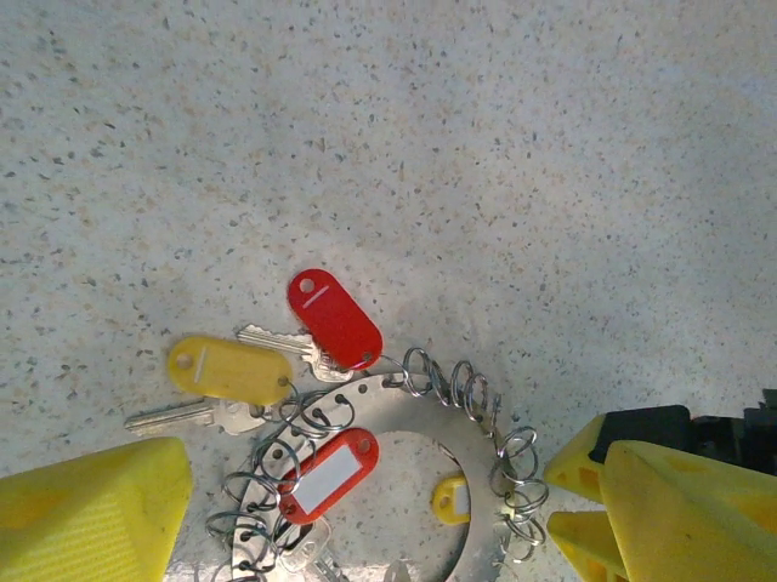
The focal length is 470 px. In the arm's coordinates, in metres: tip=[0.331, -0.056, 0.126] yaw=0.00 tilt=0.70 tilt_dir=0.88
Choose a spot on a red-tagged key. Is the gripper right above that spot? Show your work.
Red-tagged key: pixel (341, 327)
Spot straight below the gripper: (265, 386)
Gap right in the picture: about 0.030 m
Gap up in the picture: about 0.024 m
Picture right, in the arm's axes = (cos(yaw), sin(yaw)) = (cos(0.00), sin(0.00)) = (1.000, 0.000)
Picture up, in the arm's axes = (-sin(yaw), cos(yaw)) = (0.000, 1.000)
Move = gap right * picture right + gap up * picture up = 0.030 * (1.000, 0.000) + 0.024 * (0.000, 1.000) = (0.030, 0.024) m
Goal = tip + move = (0.331, -0.056) + (0.030, 0.024) = (0.361, -0.032) m
Distance to move = sqrt(0.030^2 + 0.024^2) = 0.038 m
Lined up (within 0.02 m)? 0.038 >= 0.02, so no
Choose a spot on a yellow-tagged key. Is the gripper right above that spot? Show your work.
Yellow-tagged key: pixel (209, 366)
Spot straight below the gripper: (265, 386)
Gap right in the picture: about -0.022 m
Gap up in the picture: about 0.009 m
Picture right, in the arm's axes = (cos(yaw), sin(yaw)) = (cos(0.00), sin(0.00)) = (1.000, 0.000)
Picture up, in the arm's axes = (-sin(yaw), cos(yaw)) = (0.000, 1.000)
Move = gap right * picture right + gap up * picture up = -0.022 * (1.000, 0.000) + 0.009 * (0.000, 1.000) = (-0.022, 0.009) m
Goal = tip + move = (0.331, -0.056) + (-0.022, 0.009) = (0.309, -0.047) m
Distance to move = sqrt((-0.022)^2 + 0.009^2) = 0.024 m
Lined up (within 0.02 m)? 0.024 >= 0.02, so no
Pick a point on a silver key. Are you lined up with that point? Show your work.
Silver key: pixel (300, 344)
Spot straight below the gripper: (265, 386)
Gap right in the picture: about 0.015 m
Gap up in the picture: about 0.017 m
Picture right, in the arm's axes = (cos(yaw), sin(yaw)) = (cos(0.00), sin(0.00)) = (1.000, 0.000)
Picture up, in the arm's axes = (-sin(yaw), cos(yaw)) = (0.000, 1.000)
Move = gap right * picture right + gap up * picture up = 0.015 * (1.000, 0.000) + 0.017 * (0.000, 1.000) = (0.015, 0.017) m
Goal = tip + move = (0.331, -0.056) + (0.015, 0.017) = (0.346, -0.039) m
Distance to move = sqrt(0.015^2 + 0.017^2) = 0.023 m
Lined up (within 0.02 m)? 0.023 >= 0.02, so no
